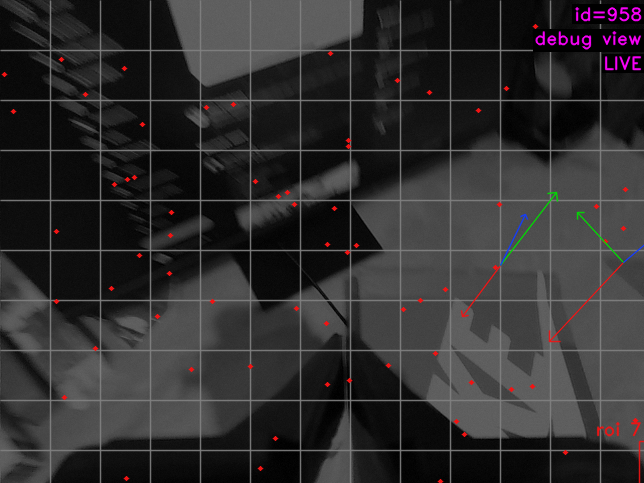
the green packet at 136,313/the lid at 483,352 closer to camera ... The lid.
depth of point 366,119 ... 0.46 m.
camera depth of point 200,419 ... 0.51 m.
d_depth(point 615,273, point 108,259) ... 0.20 m.
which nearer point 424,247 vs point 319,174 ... Point 319,174.
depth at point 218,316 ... 0.57 m.
